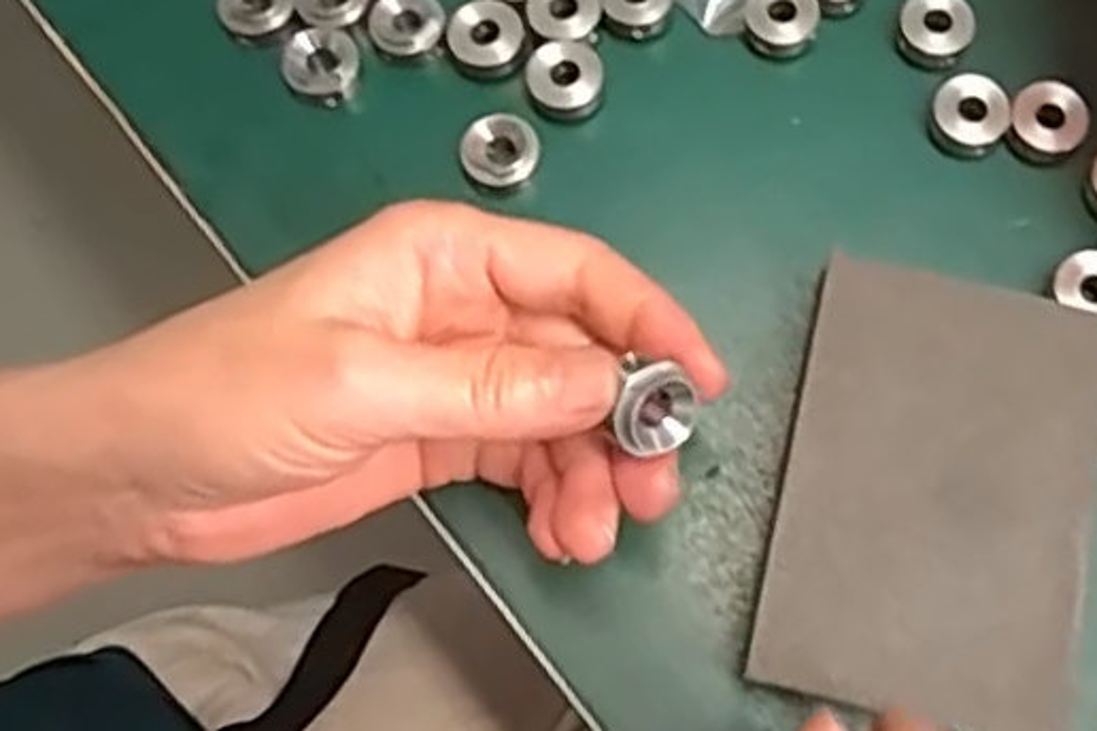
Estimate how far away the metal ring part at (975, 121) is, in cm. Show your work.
Edge pixels: (969, 72), (969, 158)
True size ~ 2.3 cm
Size in the image = 158 - 72 = 86 px
Focal length ~ 1190 px
Distance from the camera = focal length * true size / size in the image = 1190 * 2.3 / 86 = 31.8 cm
